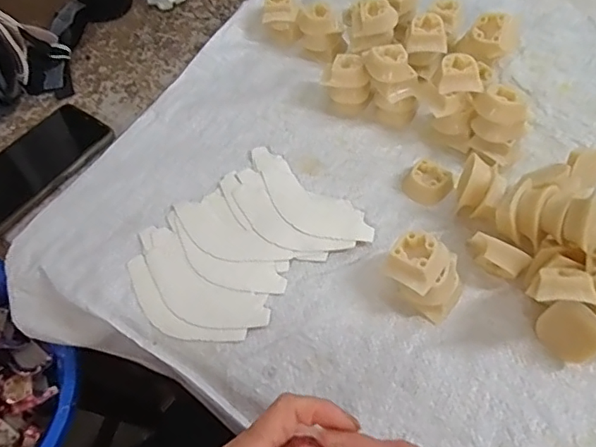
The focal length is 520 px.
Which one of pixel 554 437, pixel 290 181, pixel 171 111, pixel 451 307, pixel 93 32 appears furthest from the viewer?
pixel 93 32

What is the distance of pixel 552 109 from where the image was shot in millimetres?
505

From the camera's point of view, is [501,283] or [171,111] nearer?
[501,283]

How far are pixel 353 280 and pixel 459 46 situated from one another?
28.4cm

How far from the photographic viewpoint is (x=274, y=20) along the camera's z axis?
0.562 m

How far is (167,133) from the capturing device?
0.516m

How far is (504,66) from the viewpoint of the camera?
0.540 m

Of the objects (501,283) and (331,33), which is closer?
(501,283)

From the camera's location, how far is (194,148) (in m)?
0.505

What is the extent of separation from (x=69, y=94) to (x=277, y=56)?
0.235 meters

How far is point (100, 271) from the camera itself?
1.435ft

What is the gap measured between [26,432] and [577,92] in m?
0.650

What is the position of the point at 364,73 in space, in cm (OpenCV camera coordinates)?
(6.5, -14.7, 49.5)

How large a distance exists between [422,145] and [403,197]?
0.066m

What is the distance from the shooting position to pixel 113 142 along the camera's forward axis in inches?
20.10

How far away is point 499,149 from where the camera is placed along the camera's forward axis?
0.458 meters

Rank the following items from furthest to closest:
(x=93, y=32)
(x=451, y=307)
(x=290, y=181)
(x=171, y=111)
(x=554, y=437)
(x=93, y=32) > (x=171, y=111) > (x=290, y=181) > (x=451, y=307) > (x=554, y=437)

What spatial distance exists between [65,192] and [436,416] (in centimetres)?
36.6

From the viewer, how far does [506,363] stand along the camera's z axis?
1.284ft

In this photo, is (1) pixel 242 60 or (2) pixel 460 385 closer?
(2) pixel 460 385

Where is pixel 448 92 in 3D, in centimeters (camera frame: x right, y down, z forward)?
(13.5, -11.9, 45.7)

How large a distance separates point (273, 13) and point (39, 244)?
0.337 m

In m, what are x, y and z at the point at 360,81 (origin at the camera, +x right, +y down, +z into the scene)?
(0.061, -0.140, 0.498)
